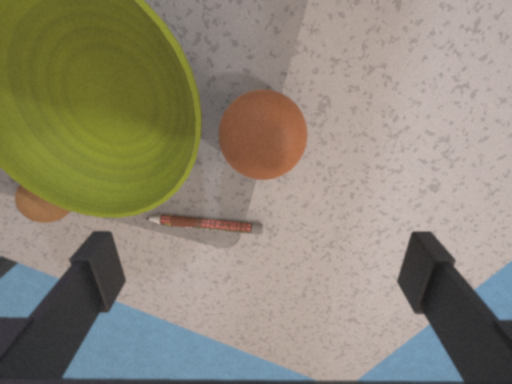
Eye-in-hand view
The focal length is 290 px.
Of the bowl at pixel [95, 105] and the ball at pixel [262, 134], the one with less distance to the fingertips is the ball.
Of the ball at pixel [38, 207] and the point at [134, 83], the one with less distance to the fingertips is the point at [134, 83].
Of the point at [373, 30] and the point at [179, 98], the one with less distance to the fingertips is the point at [179, 98].
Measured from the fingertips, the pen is 15.0 cm away.
